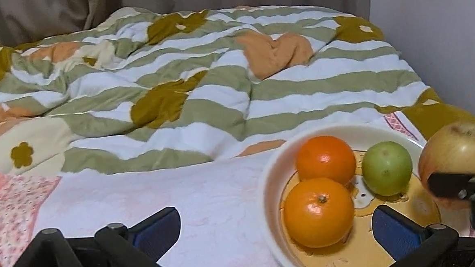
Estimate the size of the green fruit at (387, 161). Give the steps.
Actual size ~ 5.6 cm
Opposite edges: (379, 197), (393, 141)
Size in pixels = sqrt((393 - 379)**2 + (197 - 141)**2) = 58 px
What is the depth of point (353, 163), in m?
0.282
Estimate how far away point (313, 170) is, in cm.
27.6
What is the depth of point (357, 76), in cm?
77.6
